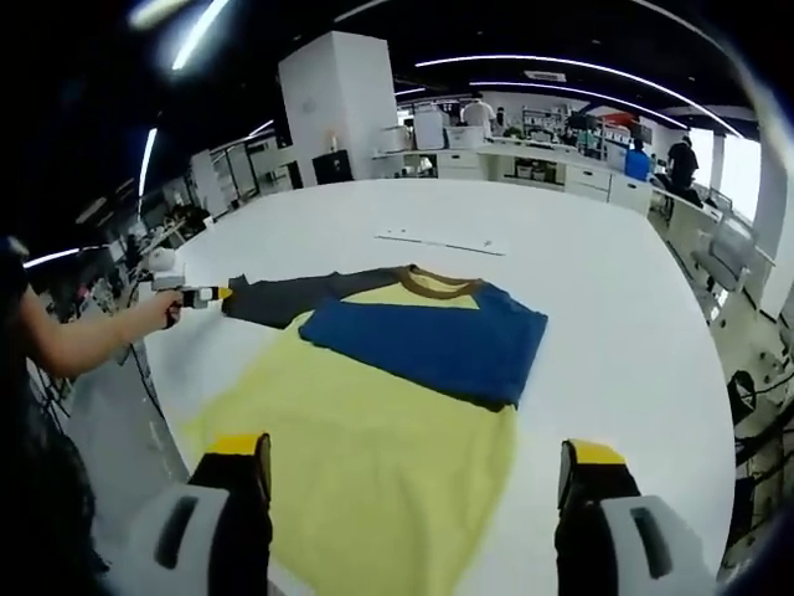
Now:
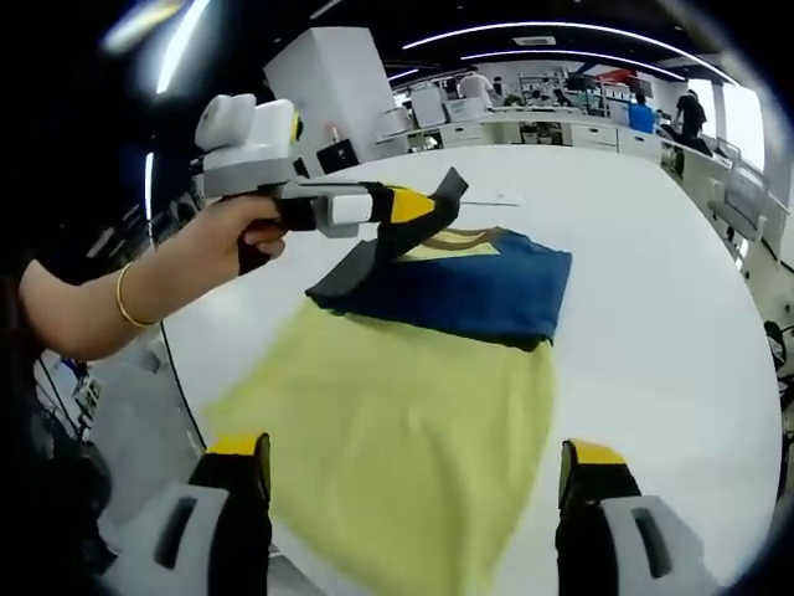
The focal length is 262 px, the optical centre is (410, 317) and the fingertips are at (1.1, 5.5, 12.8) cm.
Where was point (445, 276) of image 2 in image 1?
[424, 326]
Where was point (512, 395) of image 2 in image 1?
[476, 452]
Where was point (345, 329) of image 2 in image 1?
[324, 364]
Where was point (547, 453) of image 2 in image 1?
[502, 508]
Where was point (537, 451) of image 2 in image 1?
[493, 504]
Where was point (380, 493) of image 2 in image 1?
[350, 524]
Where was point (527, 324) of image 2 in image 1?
[496, 386]
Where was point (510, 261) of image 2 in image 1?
[488, 318]
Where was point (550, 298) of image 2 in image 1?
[520, 362]
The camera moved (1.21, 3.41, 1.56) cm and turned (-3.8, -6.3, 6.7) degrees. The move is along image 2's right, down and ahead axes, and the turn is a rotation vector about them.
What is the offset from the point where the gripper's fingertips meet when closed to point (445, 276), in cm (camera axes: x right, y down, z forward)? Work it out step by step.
Match in image 1: (424, 326)
Lens distortion: small
With the camera's turn undone = (424, 326) rotated by (3.8, 6.3, -6.7) degrees = (453, 305)
Shift in y = 305 - 276 = 29 px
Pixels from centre = 305 - 317 = -12 px
Depth = (focal length * move down - pixels from centre * move ahead) / shift = (262 * 3.41 - (-12) * 1.56) / 29 = (893.42 - (-18.72)) / 29 = 912.14 / 29 = 31.5 cm
Right of the camera = (x - centre x) * depth / focal length = (445 - 410) * 31.5 / 262 = 4.2 cm
Down from the camera = (y - centre y) * depth / focal length = (276 - 317) * 31.5 / 262 = -4.9 cm
From the fingertips = (right, down, depth) - fingertips = (4.2, -4.9, 31.5) - (1.1, 5.5, 12.8) = (3.1, -10.4, 18.7) cm
Between the fingers? no
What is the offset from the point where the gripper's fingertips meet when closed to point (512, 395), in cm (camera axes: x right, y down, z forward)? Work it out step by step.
Match in image 1: (476, 452)
Lens distortion: too large to triangulate
Estimated depth ~ 19.0 cm
Right of the camera ~ 8.1 cm
Down from the camera ~ 6.1 cm
From the fingertips = (right, down, depth) - fingertips = (8.1, 6.1, 19.0) - (1.1, 5.5, 12.8) = (7.0, 0.6, 6.2) cm
Between the fingers? no
